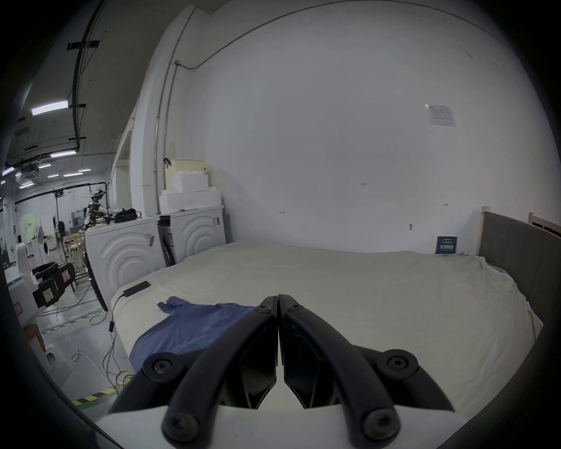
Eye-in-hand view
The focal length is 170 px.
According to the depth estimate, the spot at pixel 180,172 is 117.3 cm from the camera.
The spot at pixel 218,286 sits 70.8 cm from the camera.
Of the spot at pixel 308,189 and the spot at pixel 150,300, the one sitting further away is the spot at pixel 308,189.
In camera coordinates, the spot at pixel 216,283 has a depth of 73.6 cm.
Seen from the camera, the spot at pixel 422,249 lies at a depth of 86.7 cm.
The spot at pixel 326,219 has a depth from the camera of 118.8 cm.
